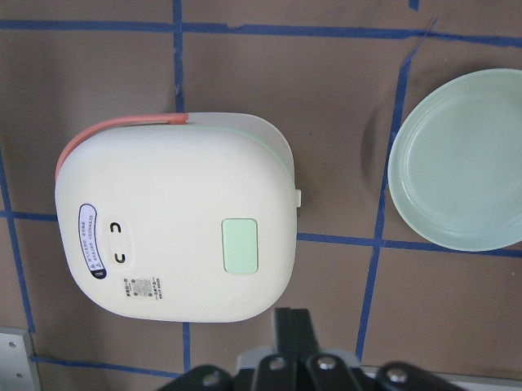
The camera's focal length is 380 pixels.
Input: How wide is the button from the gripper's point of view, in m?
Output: 0.025 m
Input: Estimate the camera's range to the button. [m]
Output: 0.275 m
